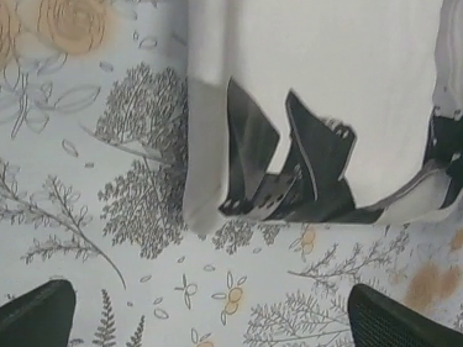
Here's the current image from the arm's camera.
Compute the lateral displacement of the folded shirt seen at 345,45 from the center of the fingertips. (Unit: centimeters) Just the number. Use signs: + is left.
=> -6.1
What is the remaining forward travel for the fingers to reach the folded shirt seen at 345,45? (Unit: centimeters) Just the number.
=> 12.3
